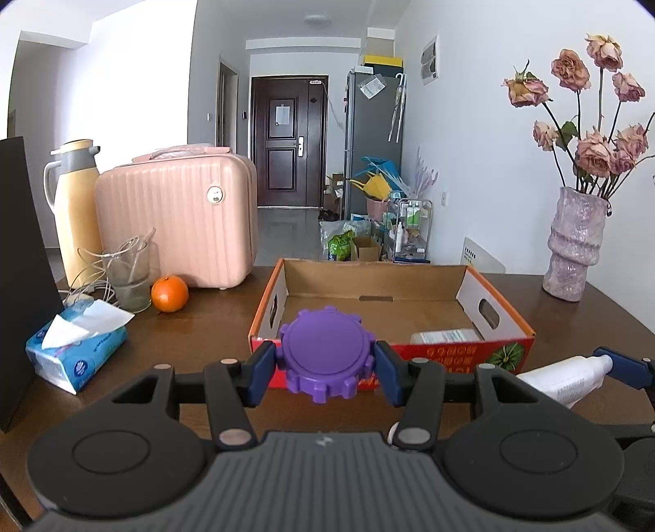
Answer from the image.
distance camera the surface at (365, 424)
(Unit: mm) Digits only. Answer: 282
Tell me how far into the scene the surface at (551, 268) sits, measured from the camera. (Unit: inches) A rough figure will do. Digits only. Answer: 22
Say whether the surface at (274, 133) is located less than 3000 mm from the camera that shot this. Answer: no
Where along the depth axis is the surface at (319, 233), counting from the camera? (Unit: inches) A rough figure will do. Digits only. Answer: 143
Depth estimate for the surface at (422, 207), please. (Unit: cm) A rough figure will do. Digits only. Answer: 199
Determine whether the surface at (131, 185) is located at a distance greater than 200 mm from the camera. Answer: yes
